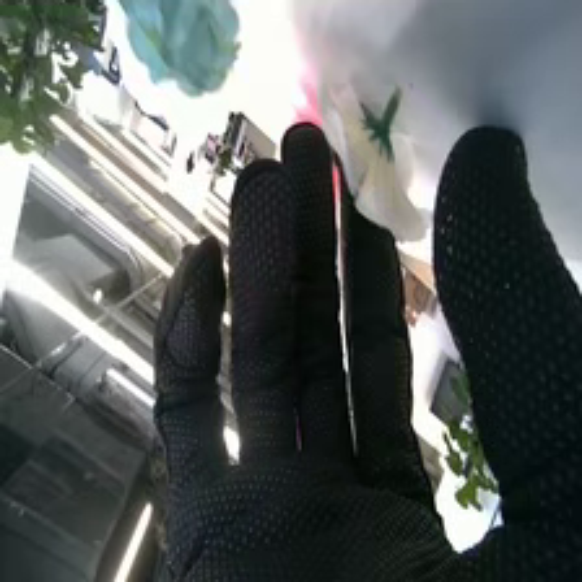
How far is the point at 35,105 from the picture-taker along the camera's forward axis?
231.6 cm

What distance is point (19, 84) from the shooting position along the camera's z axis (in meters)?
2.243

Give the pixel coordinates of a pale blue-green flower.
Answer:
(183, 40)

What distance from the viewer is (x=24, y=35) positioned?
2181 mm
